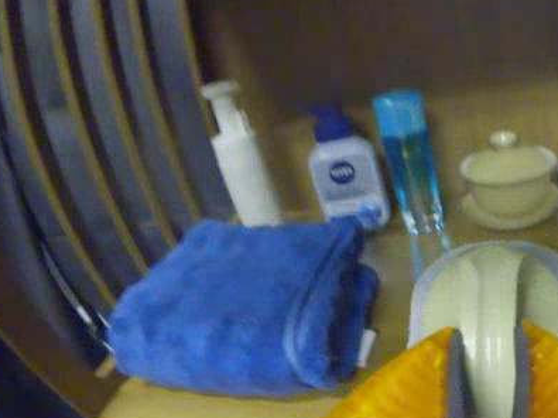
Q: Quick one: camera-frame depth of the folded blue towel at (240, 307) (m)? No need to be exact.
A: 0.28
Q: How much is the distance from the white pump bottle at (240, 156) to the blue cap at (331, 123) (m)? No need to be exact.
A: 0.09
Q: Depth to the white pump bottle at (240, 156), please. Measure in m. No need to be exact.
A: 0.43
